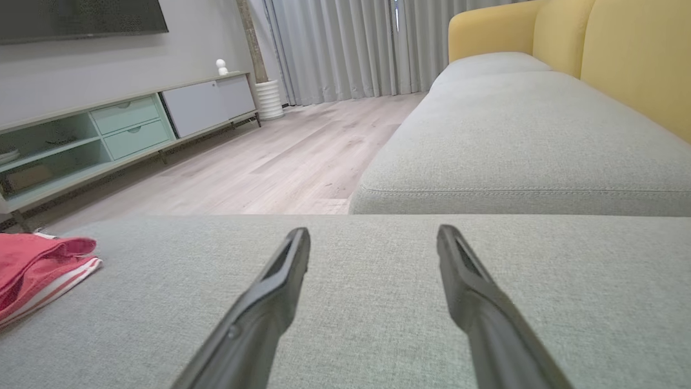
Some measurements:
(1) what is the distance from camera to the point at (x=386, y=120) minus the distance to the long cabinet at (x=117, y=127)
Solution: about 55.7cm
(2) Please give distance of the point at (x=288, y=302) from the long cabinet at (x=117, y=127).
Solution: about 225.4cm
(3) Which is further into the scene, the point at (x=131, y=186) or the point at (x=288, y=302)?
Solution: the point at (x=131, y=186)
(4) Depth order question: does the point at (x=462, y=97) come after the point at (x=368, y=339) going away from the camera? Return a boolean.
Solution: true
